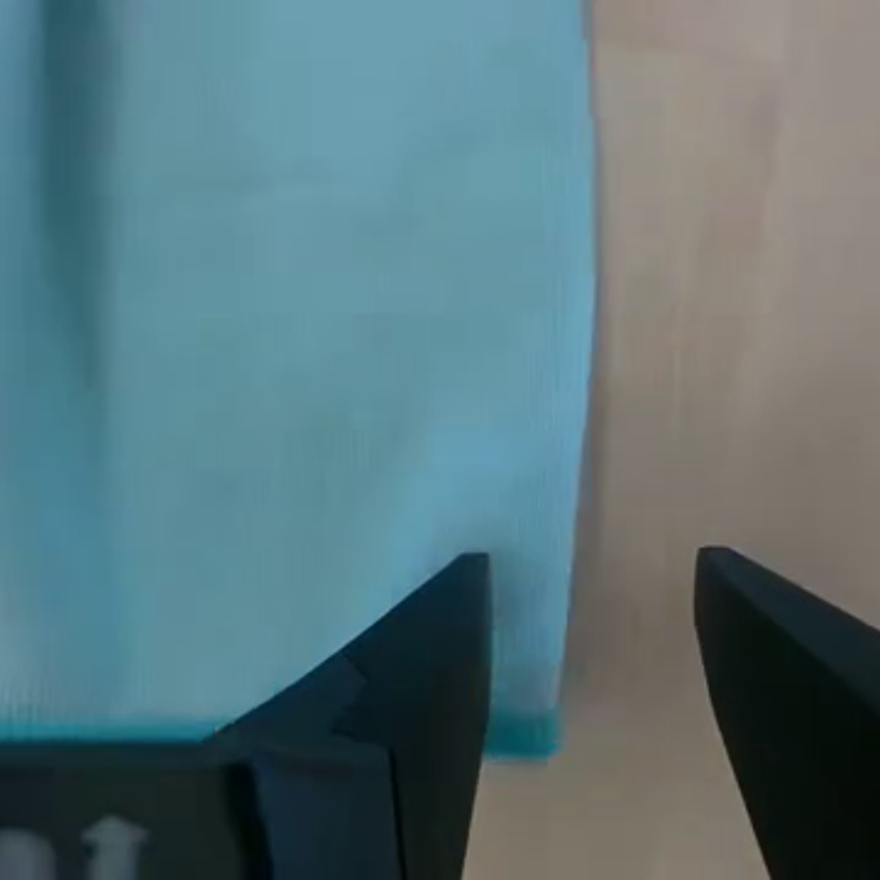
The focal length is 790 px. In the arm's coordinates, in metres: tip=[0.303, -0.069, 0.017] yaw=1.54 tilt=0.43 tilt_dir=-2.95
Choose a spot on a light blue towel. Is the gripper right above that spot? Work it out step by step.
Light blue towel: pixel (162, 377)
Where the gripper would land: (591, 569)
Error right in the picture ≈ -0.077 m
Error up in the picture ≈ 0.035 m
Picture right, in the arm's axes = (cos(yaw), sin(yaw)) = (cos(1.54), sin(1.54)) = (0.031, 1.000)
Picture up, in the arm's axes = (-sin(yaw), cos(yaw)) = (-1.000, 0.031)
Move = error right · picture right + error up · picture up = -0.077 · (0.031, 1.000) + 0.035 · (-1.000, 0.031) = (-0.037, -0.076) m
Target = tip + move = (0.303, -0.069) + (-0.037, -0.076) = (0.266, -0.145) m
Distance to move = √((-0.037)² + (-0.076)²) = 0.085 m
Lined up (within 0.02 m)? 0.085 ≥ 0.02, so no
